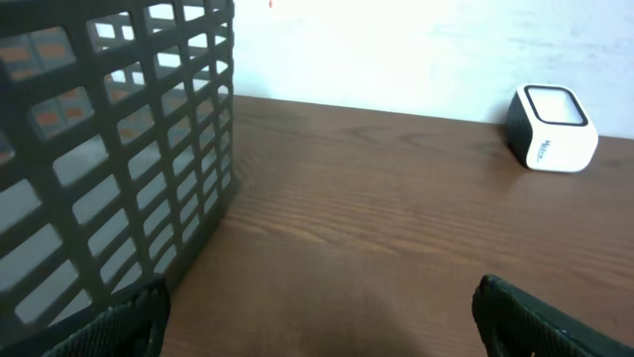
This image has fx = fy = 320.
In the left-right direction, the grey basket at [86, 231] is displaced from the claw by 10.5cm left.
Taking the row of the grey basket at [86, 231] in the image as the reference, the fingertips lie below it.
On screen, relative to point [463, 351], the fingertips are higher.
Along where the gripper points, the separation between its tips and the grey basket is 4.8cm.
